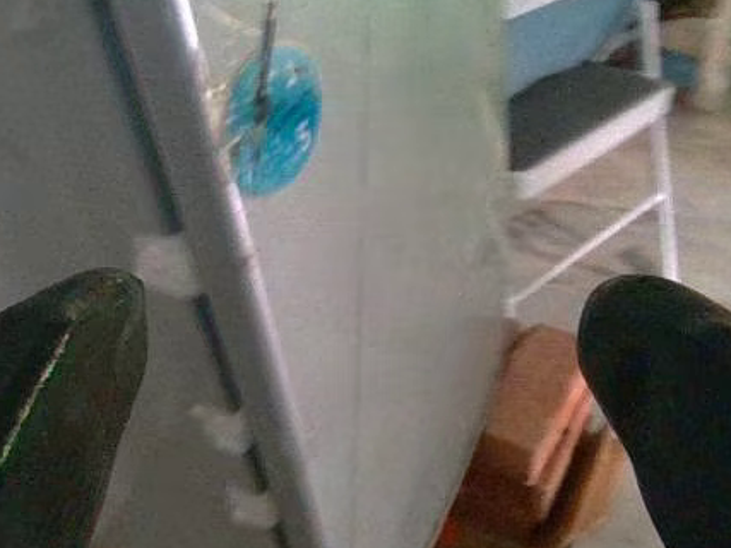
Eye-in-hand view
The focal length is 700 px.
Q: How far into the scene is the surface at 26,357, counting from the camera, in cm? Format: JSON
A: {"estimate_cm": 6.8}
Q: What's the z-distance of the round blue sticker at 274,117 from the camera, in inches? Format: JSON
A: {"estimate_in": 13.0}
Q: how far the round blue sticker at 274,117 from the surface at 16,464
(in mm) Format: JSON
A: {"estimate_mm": 285}
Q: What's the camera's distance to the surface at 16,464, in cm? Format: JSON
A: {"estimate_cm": 6.1}
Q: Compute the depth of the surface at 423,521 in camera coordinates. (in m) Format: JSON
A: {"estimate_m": 0.673}
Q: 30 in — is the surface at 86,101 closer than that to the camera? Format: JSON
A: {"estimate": true}
